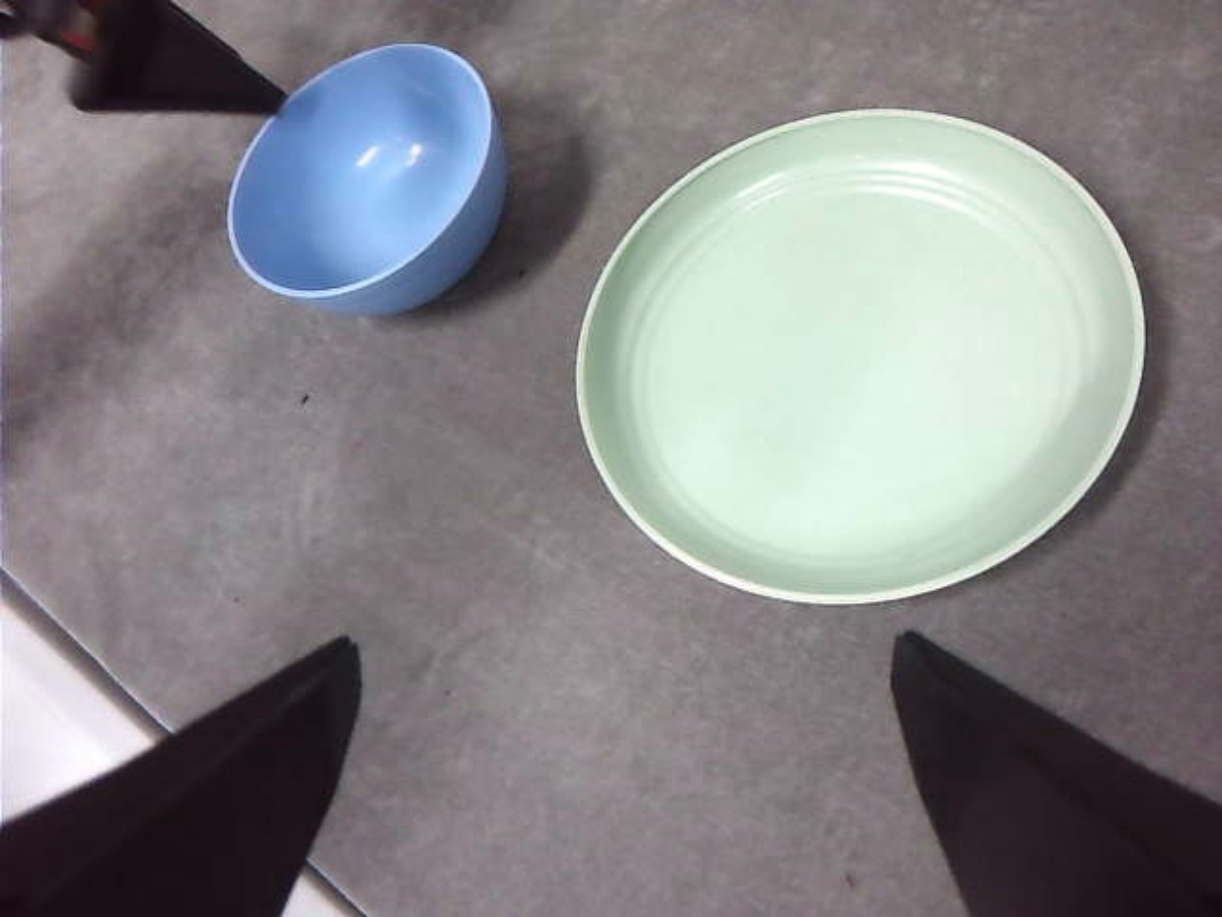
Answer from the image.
> Camera distance of the empty plate at (860, 352) in inches?
About 13.1 inches
> Tell me if the empty plate at (860, 352) would slide into a 13 inches opening without touching the sides. (Y/N)
Y
> What's the depth of the bowl at (373, 182) in this frame in inches?
About 17.1 inches
